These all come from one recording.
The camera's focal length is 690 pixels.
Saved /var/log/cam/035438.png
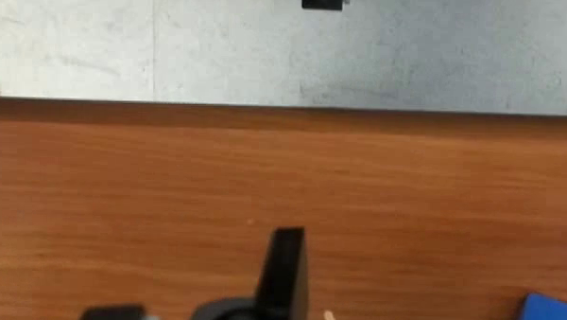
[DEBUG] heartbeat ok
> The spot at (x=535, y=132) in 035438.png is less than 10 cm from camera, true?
No.
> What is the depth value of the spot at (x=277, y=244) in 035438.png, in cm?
Roughly 14.4 cm.
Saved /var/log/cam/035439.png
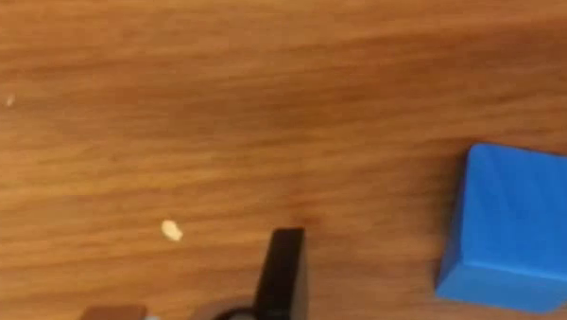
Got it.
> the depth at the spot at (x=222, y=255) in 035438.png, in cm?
Roughly 27.6 cm.
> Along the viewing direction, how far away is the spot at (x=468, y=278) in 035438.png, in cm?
Roughly 25.7 cm.
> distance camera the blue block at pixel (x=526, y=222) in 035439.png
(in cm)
Roughly 14.9 cm.
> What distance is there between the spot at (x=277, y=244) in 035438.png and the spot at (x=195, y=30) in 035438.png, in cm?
Roughly 89.2 cm.
